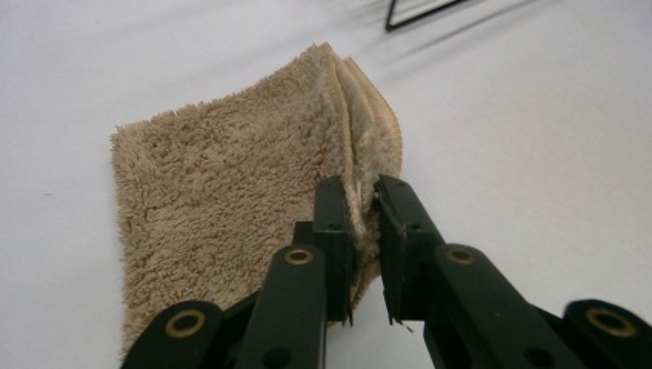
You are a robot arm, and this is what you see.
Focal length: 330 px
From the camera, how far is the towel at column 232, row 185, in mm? Its depth is about 165 millimeters.
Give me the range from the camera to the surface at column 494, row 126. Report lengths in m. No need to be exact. Depth: 0.21 meters.
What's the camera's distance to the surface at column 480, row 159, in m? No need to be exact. 0.19 meters or so.
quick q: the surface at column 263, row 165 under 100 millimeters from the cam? no
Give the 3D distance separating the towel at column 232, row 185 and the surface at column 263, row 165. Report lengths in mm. 18 millimeters
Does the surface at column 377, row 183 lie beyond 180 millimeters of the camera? no
